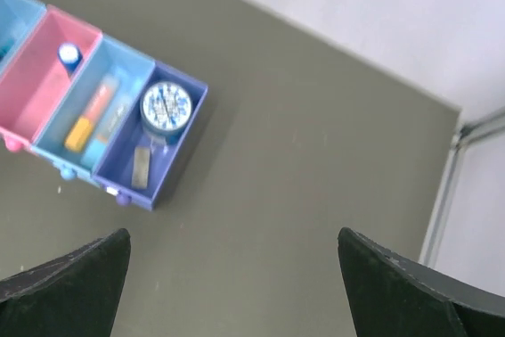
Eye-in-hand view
(1) Before grasping the pink bin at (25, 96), should you move the gripper right? True or false?
Solution: false
(2) What forward distance along the gripper's axis separates the fingertips from the pink bin?
Solution: Around 12.3 inches forward.
